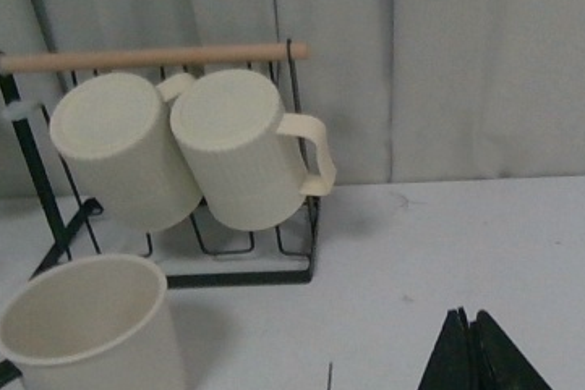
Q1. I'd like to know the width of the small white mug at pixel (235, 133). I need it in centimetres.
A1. approximately 8.9 centimetres

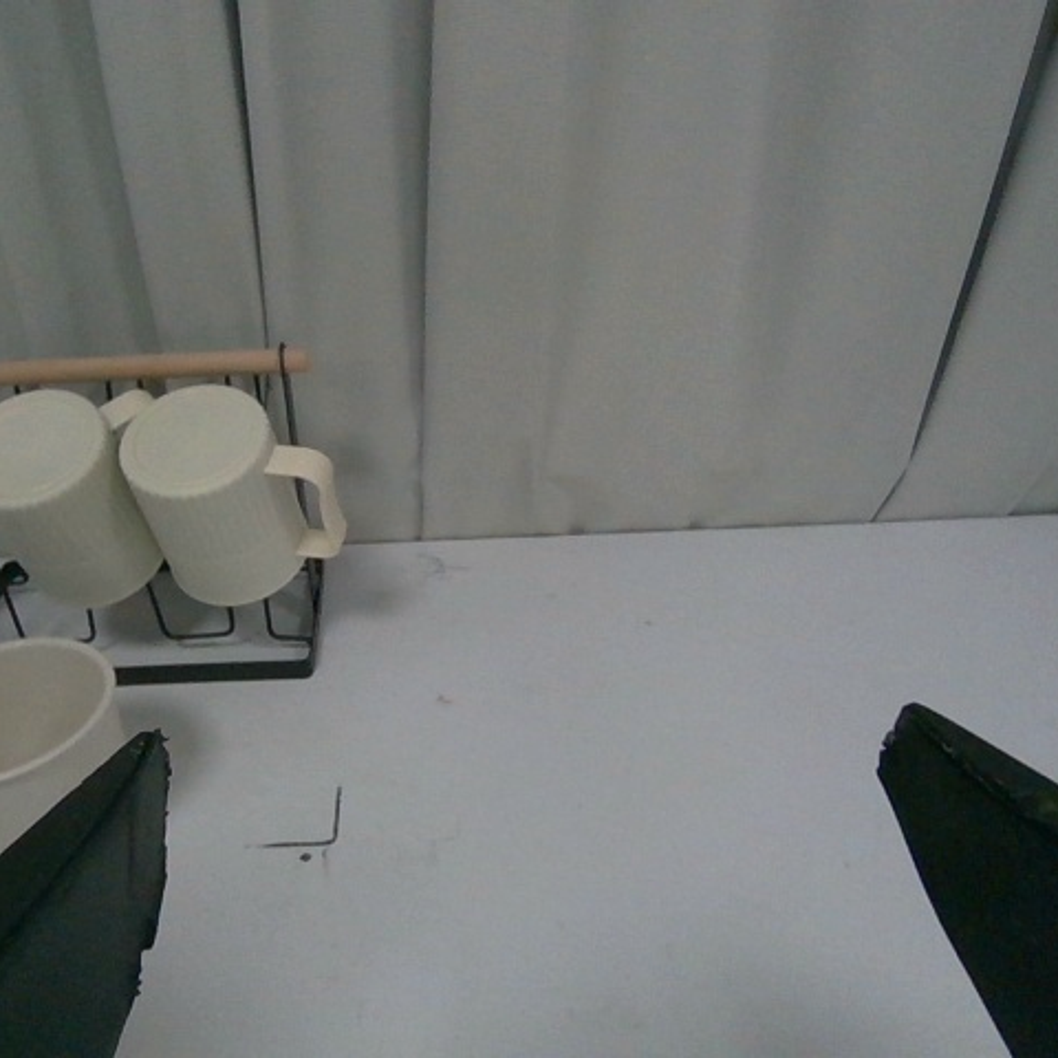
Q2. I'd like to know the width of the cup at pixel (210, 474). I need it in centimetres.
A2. approximately 8.4 centimetres

